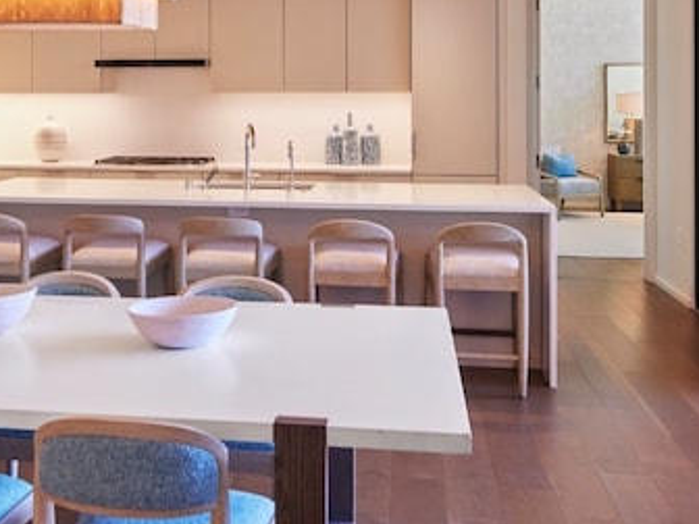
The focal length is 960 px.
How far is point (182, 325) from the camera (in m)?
2.010
